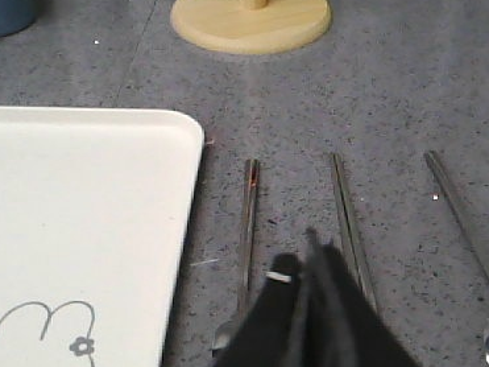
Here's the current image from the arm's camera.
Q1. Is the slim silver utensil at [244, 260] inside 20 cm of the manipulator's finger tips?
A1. No

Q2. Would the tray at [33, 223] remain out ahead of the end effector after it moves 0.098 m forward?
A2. Yes

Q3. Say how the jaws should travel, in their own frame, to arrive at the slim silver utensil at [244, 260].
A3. Left 3.5 cm, down 12.9 cm, forward 21.6 cm

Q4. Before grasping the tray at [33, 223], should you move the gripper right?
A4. No

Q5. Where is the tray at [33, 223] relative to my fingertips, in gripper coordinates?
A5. Left 16.0 cm, down 11.9 cm, forward 24.0 cm

